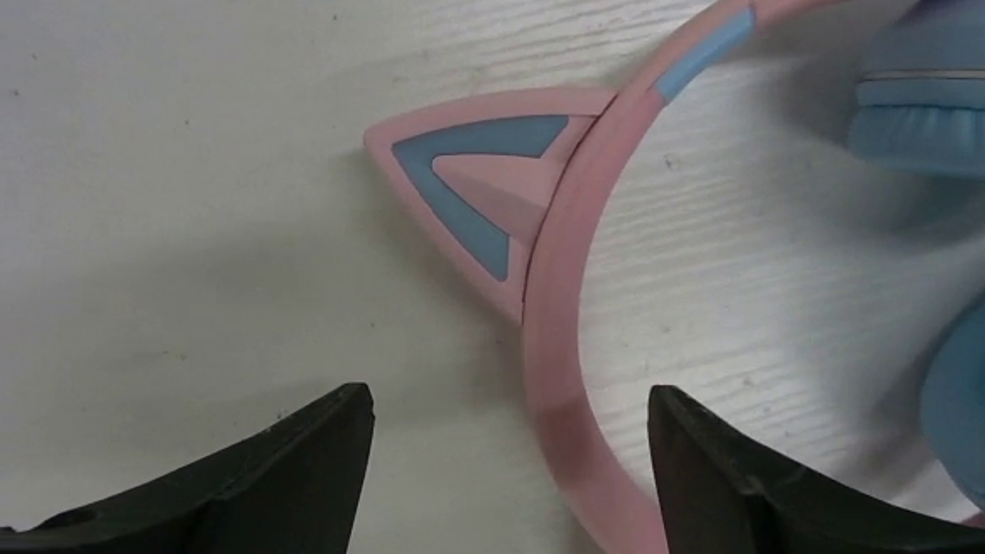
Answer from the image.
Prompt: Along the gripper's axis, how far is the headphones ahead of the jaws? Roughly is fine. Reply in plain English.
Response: It's 3cm.

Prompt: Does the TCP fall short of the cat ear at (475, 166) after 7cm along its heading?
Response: no

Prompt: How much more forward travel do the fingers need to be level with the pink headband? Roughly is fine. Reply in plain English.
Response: Roughly 3cm.

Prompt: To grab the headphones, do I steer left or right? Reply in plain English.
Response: Right!

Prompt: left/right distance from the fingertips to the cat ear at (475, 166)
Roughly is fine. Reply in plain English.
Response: Best guess: 1cm left.

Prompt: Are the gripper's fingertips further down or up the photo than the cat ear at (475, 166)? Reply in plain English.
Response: In the photo, the gripper's fingertips appear further down.

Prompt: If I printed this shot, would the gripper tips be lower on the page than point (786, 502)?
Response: No.

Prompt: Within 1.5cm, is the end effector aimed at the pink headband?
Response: no

